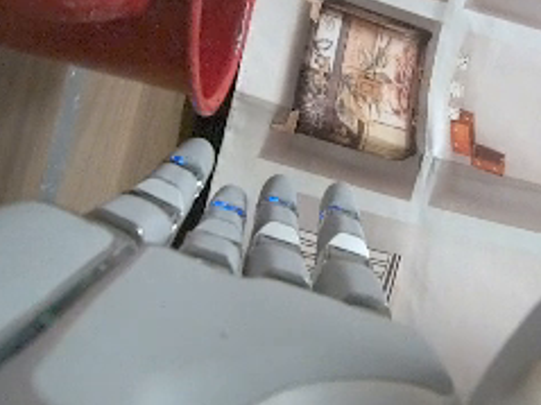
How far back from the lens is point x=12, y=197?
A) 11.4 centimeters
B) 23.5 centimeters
B)
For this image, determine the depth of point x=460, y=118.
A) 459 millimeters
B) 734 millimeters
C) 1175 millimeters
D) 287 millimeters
A)
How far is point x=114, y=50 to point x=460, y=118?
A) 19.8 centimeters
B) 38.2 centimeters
B)
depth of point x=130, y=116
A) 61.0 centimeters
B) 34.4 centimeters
B)
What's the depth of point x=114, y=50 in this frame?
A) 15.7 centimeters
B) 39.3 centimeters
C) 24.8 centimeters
A)
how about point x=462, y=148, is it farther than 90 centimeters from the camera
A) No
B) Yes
A)
